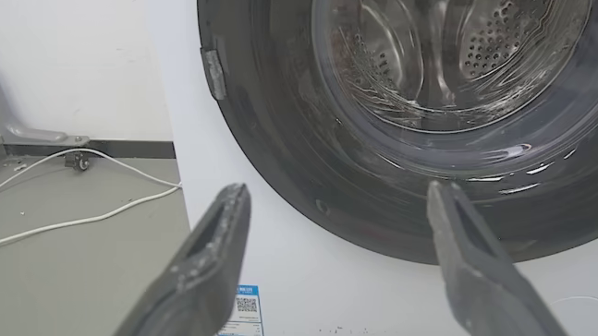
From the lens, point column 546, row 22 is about 43.0 centimeters away.
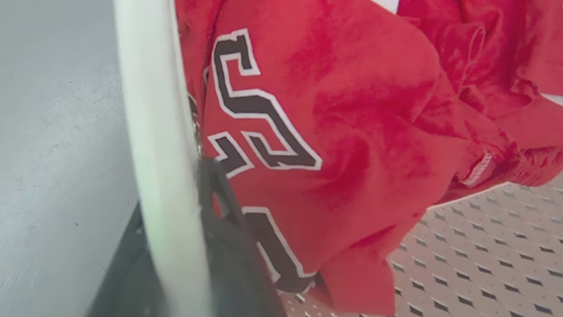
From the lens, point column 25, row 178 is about 34.5 centimeters away.
